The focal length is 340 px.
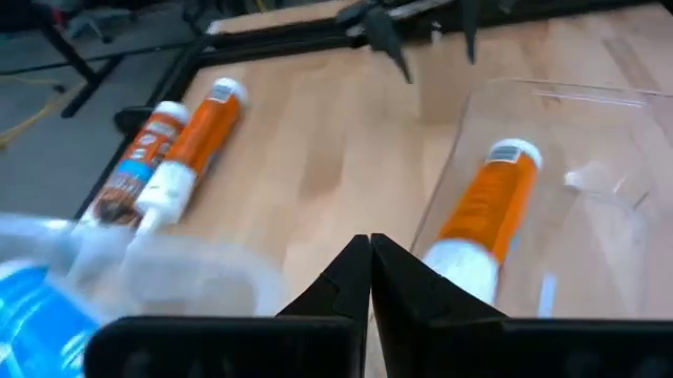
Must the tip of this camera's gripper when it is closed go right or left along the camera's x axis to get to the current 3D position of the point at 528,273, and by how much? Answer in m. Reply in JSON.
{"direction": "right", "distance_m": 0.149}

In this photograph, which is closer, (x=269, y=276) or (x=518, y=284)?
(x=269, y=276)

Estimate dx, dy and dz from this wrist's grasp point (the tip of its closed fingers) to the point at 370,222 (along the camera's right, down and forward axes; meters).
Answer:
(0.022, 0.012, 0.241)

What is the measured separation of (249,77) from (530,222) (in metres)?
0.477

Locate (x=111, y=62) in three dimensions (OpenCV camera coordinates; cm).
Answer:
(-199.6, -113.9, 295.2)

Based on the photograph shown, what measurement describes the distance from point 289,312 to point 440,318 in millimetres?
26

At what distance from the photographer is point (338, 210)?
36.8 cm

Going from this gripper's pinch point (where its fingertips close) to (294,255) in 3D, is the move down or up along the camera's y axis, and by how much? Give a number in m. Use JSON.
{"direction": "down", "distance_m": 0.045}

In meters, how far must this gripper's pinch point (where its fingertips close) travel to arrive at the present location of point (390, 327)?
0.032

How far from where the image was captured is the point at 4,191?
2.098m

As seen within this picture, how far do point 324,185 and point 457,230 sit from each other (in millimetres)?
197

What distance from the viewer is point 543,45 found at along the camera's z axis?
0.467m

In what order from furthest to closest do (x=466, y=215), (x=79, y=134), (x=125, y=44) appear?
(x=125, y=44), (x=79, y=134), (x=466, y=215)

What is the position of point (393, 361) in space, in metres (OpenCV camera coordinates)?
(0.013, 0.039, 0.078)

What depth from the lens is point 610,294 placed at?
0.860 ft

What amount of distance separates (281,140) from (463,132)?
0.231m

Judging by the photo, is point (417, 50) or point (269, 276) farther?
point (417, 50)

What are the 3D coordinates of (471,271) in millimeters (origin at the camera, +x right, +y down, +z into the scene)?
(77, 46, 198)

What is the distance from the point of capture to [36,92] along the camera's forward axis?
9.563 ft

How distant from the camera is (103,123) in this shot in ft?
7.684

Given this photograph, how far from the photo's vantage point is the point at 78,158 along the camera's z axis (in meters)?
2.150

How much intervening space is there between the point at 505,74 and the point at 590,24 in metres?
0.156

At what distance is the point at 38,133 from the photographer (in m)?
2.460

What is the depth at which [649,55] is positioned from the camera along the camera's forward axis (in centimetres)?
41.1

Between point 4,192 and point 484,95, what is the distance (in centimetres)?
280.4

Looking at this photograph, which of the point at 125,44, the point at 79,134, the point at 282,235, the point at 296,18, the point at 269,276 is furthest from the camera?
the point at 125,44

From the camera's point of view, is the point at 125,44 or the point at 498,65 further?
the point at 125,44
